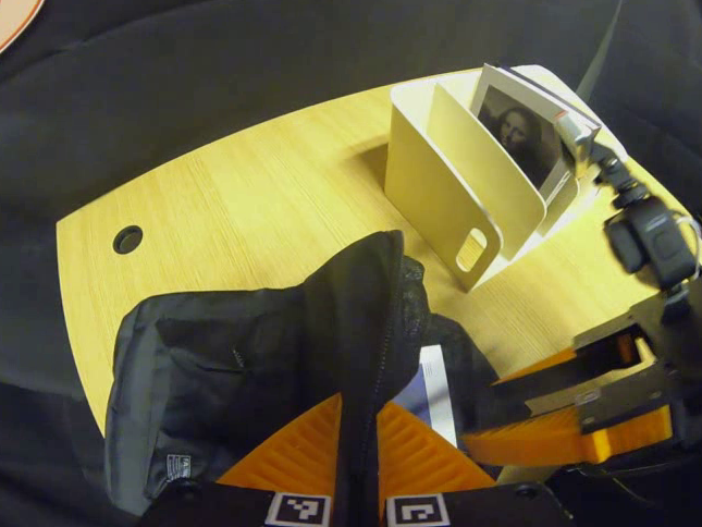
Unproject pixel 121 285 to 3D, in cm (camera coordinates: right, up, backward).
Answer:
(-30.7, -3.4, -39.3)

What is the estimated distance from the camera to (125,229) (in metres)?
0.432

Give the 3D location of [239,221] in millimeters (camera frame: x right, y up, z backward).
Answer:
(-149, 64, -448)

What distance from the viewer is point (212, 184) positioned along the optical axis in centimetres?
47.3

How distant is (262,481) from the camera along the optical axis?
55 millimetres

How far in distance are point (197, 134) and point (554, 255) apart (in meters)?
0.571

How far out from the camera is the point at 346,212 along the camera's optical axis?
462 mm

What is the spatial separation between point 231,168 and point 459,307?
395 mm

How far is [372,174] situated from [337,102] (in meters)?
0.199

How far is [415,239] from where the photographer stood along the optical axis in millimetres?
442

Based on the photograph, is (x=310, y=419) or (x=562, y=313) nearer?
(x=310, y=419)

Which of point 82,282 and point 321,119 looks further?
point 321,119

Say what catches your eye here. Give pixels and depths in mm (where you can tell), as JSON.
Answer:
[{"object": "small white tag", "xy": [177, 465]}, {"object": "wooden table", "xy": [243, 203], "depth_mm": 462}]

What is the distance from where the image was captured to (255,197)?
0.467 metres

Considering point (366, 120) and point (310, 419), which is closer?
point (310, 419)

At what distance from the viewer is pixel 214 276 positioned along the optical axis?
40.9 centimetres

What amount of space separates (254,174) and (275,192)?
0.052 meters

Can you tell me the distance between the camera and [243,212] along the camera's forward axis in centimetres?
45.4
